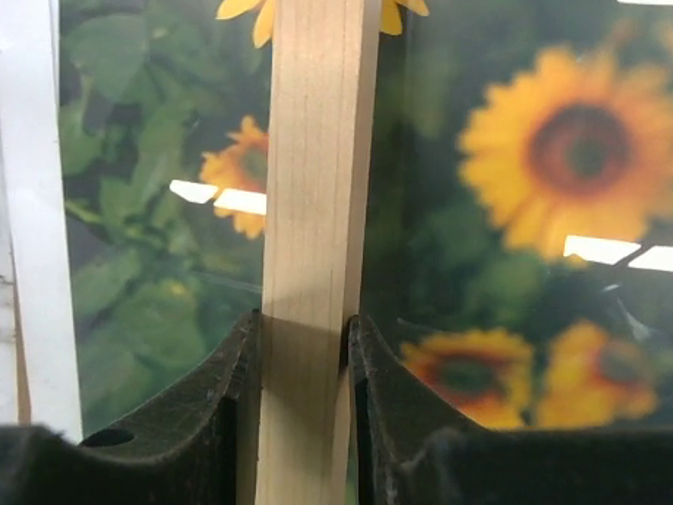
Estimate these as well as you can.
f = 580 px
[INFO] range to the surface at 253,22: 165mm.
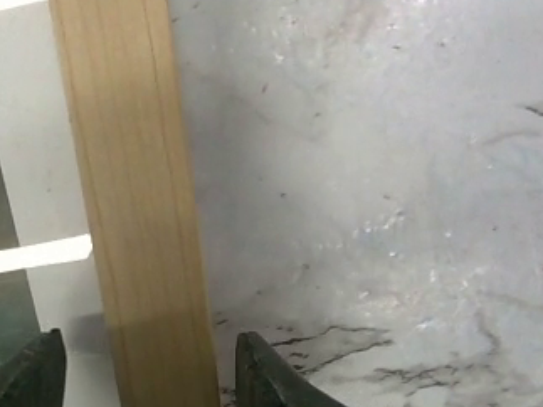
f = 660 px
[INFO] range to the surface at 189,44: 162mm.
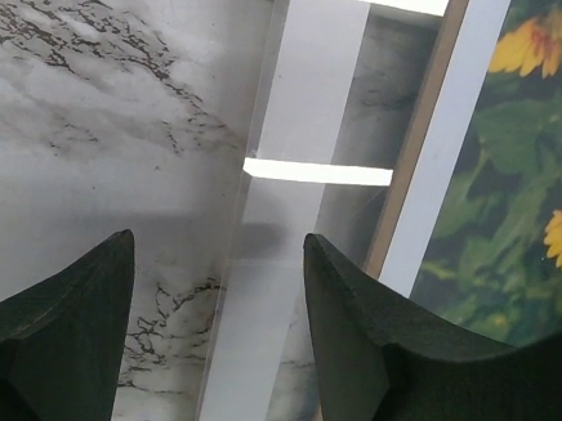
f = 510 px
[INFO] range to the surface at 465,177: 181mm.
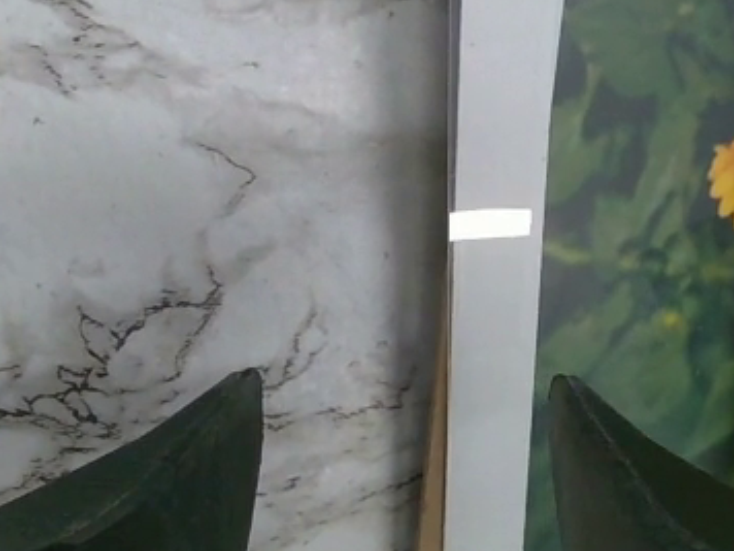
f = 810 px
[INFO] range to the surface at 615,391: 218mm.
